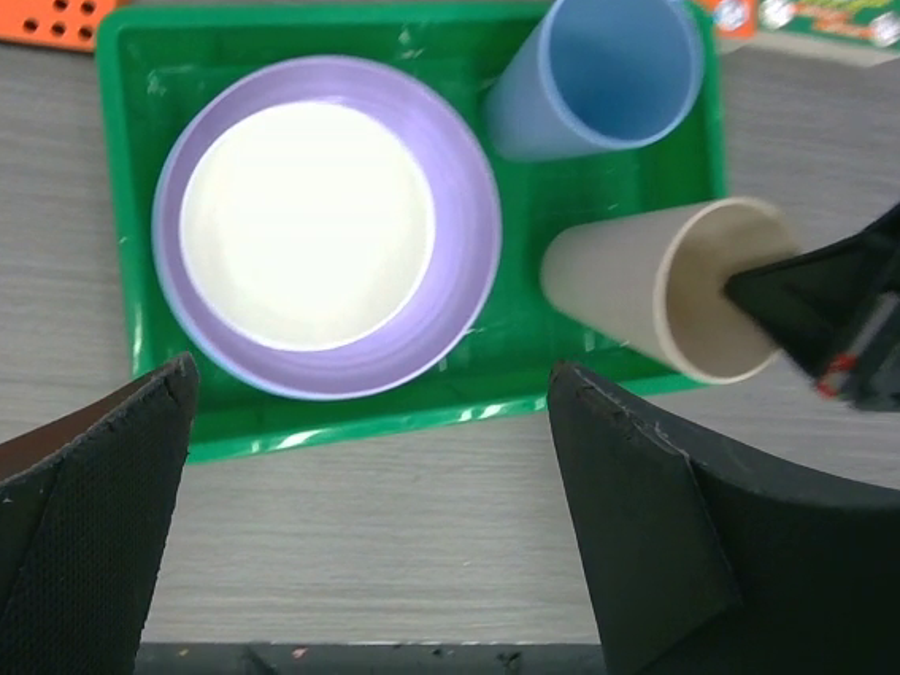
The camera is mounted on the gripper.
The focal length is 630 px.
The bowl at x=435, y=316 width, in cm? Best guess: 20.1 cm.
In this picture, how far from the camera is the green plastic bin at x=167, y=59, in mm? It's 362 mm away.
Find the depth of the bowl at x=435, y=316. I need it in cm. 39.0 cm, roughly.
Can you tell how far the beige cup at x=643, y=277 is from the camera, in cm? That's 29.0 cm.
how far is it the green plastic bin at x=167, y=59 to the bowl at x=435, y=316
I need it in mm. I'd say 221 mm.
